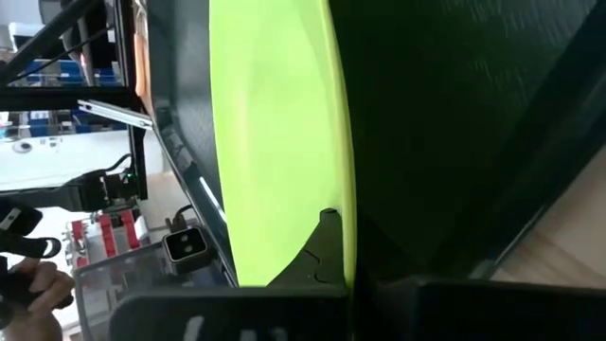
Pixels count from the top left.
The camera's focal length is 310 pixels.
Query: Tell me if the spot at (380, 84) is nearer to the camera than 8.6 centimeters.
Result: No
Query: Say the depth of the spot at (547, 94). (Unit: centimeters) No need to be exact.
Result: 9 centimeters from the camera.
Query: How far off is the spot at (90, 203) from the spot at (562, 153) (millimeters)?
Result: Best guess: 812 millimeters.
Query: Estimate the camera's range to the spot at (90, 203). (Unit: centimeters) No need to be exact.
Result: Somewhere near 68 centimeters.
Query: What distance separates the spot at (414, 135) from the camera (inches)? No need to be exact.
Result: 5 inches, roughly.
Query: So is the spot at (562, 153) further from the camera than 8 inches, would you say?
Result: No
